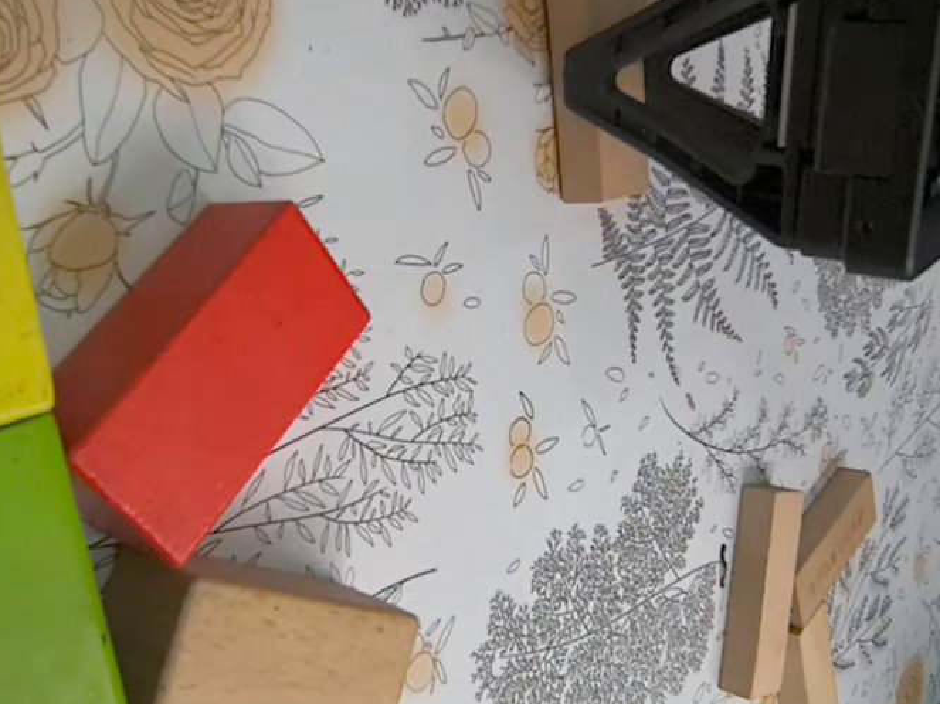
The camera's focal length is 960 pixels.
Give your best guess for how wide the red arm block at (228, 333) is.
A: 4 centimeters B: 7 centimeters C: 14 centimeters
A: 4 centimeters
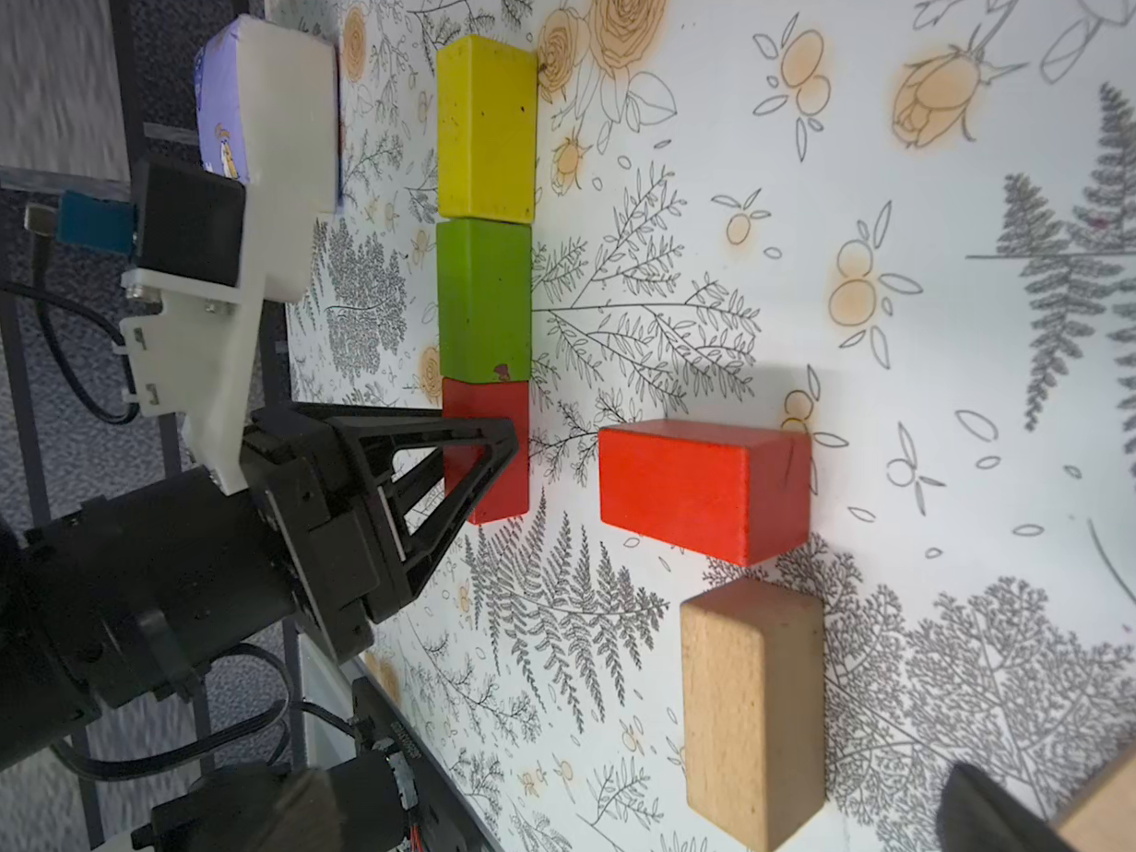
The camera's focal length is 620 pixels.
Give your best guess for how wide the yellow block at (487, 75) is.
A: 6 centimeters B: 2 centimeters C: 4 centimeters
C: 4 centimeters
